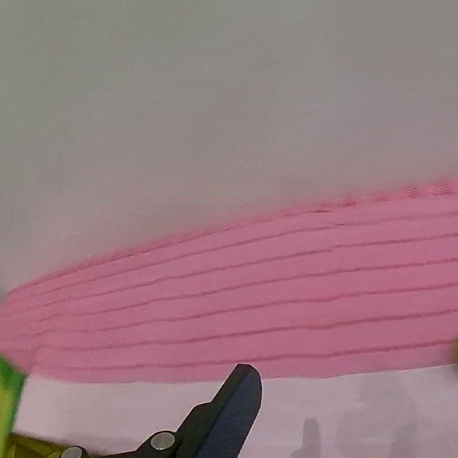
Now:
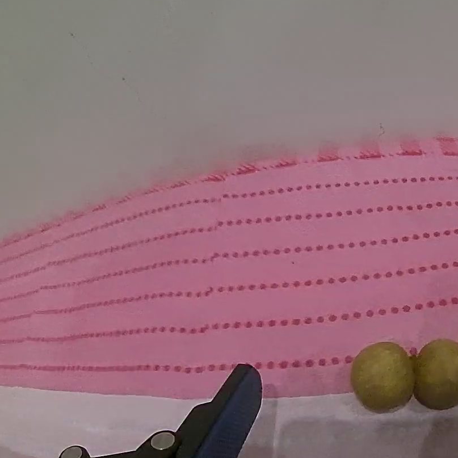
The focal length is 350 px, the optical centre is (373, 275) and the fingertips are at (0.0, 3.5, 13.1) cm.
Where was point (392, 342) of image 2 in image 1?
out of view
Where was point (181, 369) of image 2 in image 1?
[314, 358]
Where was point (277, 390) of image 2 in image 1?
[397, 366]
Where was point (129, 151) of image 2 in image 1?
[241, 186]
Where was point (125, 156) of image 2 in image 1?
[237, 191]
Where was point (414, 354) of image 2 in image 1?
out of view
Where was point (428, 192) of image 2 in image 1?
out of view
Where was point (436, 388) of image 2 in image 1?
out of view
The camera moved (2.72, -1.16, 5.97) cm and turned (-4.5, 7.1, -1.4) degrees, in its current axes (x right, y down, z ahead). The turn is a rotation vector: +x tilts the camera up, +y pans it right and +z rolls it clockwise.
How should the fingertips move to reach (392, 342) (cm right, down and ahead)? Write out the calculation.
Match in image 1: out of view, so can't triangulate
Depth by eye ≈ 12.9 cm
Right of the camera = (x − centre x) × depth ÷ focal length = (392 − 373) × 12.9 ÷ 350 = 0.7 cm
Down from the camera = (y − centre y) × depth ÷ focal length = (342 − 275) × 12.9 ÷ 350 = 2.5 cm
Offset = (right, down, depth) − fingertips = (0.7, 2.5, 12.9) − (0.0, 3.5, 13.1) = (0.7, -1.0, -0.2) cm
Between the fingers? yes
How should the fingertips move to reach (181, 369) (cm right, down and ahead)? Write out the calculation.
Match in image 1: (314, 358)
Lens distortion: too large to triangulate
Depth by eye ≈ 13.9 cm
Right of the camera ≈ -8.8 cm
Down from the camera ≈ 4.4 cm
Offset = (right, down, depth) − fingertips = (-8.8, 4.4, 13.9) − (0.0, 3.5, 13.1) = (-8.8, 0.9, 0.8) cm
Between the fingers? no
